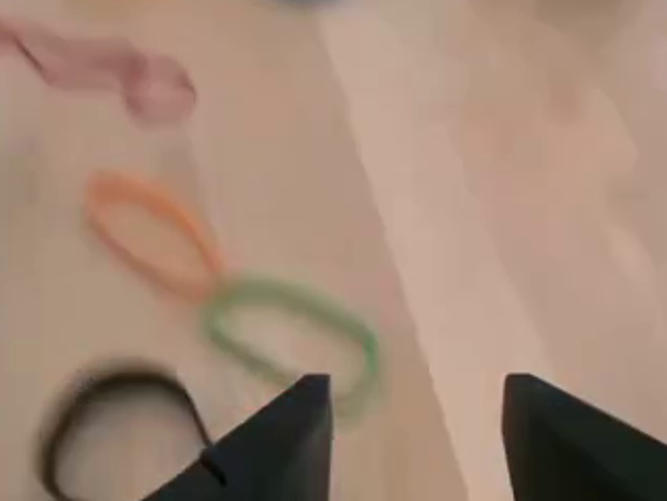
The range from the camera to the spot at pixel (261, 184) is 307 mm.
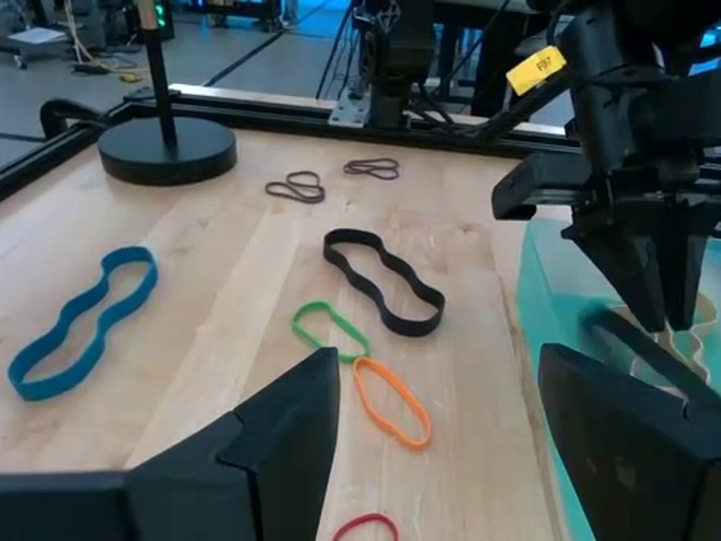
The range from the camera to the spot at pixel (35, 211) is 478 mm.
